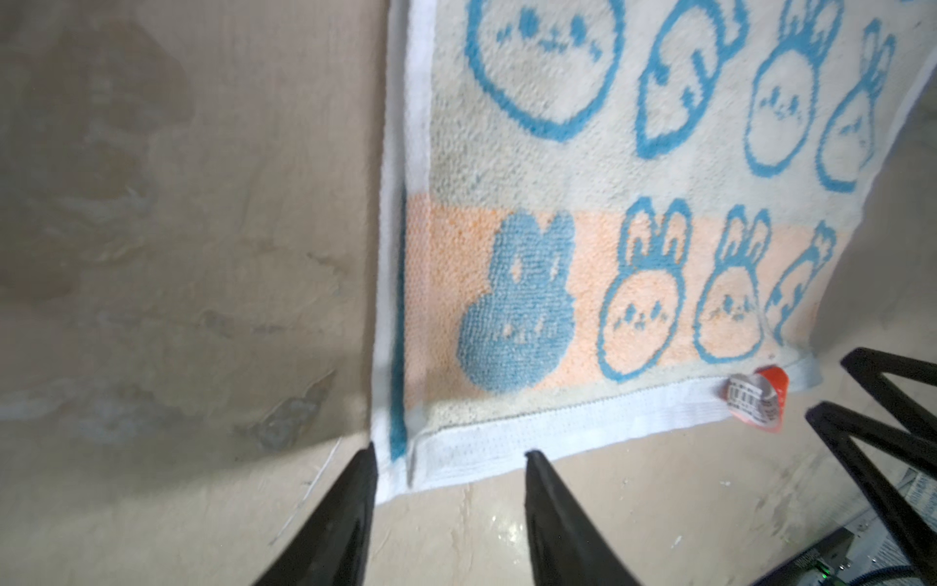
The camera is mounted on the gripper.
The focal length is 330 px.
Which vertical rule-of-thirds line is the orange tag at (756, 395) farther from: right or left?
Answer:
left
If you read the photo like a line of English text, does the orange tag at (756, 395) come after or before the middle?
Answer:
after
